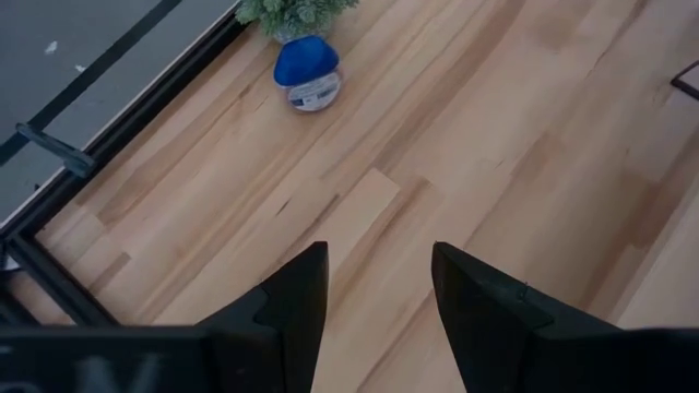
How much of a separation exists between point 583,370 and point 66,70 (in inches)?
77.05

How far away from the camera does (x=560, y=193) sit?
403 mm

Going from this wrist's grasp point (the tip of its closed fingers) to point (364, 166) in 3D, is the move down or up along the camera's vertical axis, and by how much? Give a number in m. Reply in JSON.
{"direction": "up", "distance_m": 0.058}

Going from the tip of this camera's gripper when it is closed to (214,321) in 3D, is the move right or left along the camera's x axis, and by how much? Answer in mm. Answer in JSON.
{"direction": "left", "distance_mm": 34}

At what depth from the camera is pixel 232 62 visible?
0.455 meters

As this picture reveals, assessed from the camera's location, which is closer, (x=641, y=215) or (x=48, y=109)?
(x=641, y=215)

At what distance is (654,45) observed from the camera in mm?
448

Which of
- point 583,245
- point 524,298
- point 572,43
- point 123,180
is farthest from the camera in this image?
point 572,43

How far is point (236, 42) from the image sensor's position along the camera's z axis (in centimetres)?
46.3

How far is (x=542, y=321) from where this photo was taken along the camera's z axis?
2.41 inches

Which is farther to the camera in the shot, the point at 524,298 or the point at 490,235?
the point at 490,235

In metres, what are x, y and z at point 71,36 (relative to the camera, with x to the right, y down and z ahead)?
(-1.210, -0.705, 1.509)

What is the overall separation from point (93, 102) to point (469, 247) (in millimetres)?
1623

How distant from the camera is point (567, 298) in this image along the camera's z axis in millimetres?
375

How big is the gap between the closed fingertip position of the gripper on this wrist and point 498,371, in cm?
4.7

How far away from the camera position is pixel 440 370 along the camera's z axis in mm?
361

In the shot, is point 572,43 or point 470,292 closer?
point 470,292

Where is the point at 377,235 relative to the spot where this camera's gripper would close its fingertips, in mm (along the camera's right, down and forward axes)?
(18, 20, 287)

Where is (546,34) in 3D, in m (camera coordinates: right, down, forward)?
(0.253, -0.215, 0.455)

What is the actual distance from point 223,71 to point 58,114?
1.407 metres

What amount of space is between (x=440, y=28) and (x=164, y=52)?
140.5cm

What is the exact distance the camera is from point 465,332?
0.273ft

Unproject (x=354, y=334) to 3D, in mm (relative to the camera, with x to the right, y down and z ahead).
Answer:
(3, 142, 371)

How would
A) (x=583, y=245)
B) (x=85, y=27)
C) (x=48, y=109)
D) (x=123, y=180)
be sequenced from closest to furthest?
1. (x=583, y=245)
2. (x=123, y=180)
3. (x=48, y=109)
4. (x=85, y=27)

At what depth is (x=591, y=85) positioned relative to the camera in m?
0.436

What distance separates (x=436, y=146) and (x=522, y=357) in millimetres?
376

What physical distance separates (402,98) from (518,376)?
407 mm
